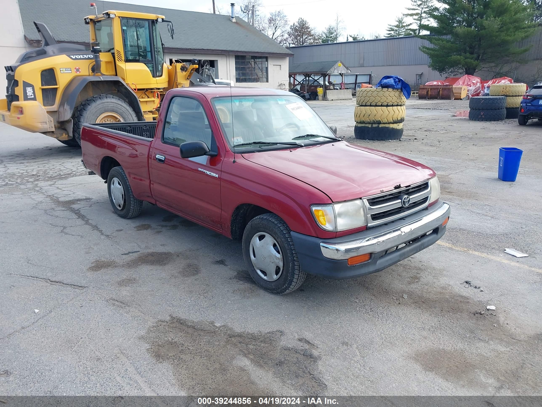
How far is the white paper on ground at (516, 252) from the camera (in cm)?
471.9
